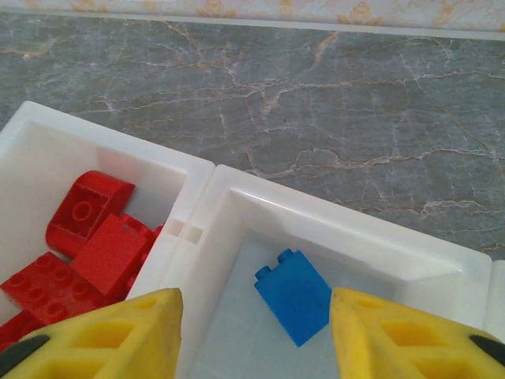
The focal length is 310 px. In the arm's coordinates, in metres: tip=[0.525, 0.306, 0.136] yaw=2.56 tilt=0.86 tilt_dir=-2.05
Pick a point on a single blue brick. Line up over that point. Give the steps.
Single blue brick: at (293, 294)
Going straight down, the gripper lands at: (273, 308)
Offset right in the image ~ 0.011 m
Offset up in the image ~ 0.007 m
Image right, in the arm's axes = (cos(yaw), sin(yaw)) = (cos(2.56), sin(2.56)) = (-0.836, 0.549)
Image up, in the arm's axes = (-sin(yaw), cos(yaw)) = (-0.549, -0.836)
Move = offset right * image right + offset up * image up = 0.011 * (-0.836, 0.549) + 0.007 * (-0.549, -0.836) = (-0.013, 0.000) m
Target = tip + move = (0.525, 0.306) + (-0.013, 0.000) = (0.512, 0.306) m
Length of the move = sqrt((-0.013)**2 + 0.000**2) = 0.013 m
Lined up before the move (within 0.02 m)? 0.013 < 0.02, so yes
